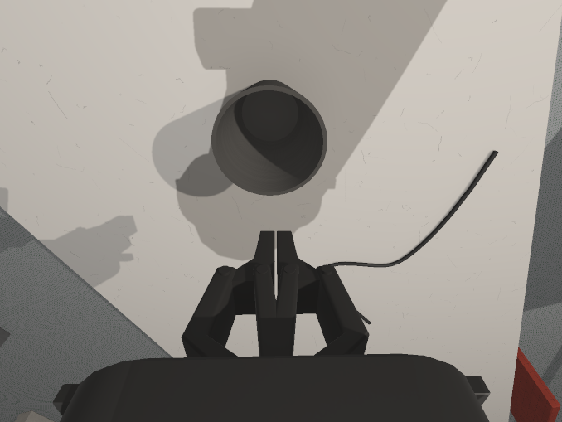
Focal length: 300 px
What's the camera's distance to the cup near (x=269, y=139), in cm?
roughly 29.3 centimeters
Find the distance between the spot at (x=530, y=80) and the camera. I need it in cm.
roughly 27.1 centimeters
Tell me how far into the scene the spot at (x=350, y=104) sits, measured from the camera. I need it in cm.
roughly 28.0 centimeters
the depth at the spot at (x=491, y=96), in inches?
roughly 11.0 inches
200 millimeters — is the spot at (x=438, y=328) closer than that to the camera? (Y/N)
N
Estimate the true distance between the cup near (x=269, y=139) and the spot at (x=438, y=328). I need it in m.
roughly 0.426 meters
